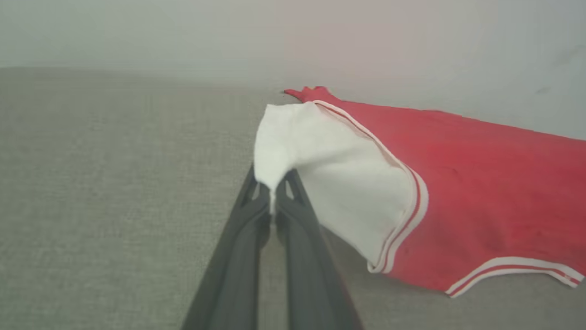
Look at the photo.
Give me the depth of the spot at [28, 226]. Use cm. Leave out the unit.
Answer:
17.9
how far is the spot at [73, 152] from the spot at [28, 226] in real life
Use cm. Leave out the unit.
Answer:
7.7
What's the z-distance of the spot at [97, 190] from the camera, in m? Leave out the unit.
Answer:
0.211
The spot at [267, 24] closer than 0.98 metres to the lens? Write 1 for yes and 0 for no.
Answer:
1
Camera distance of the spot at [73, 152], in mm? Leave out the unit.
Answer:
232
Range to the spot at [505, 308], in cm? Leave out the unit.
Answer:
22.3
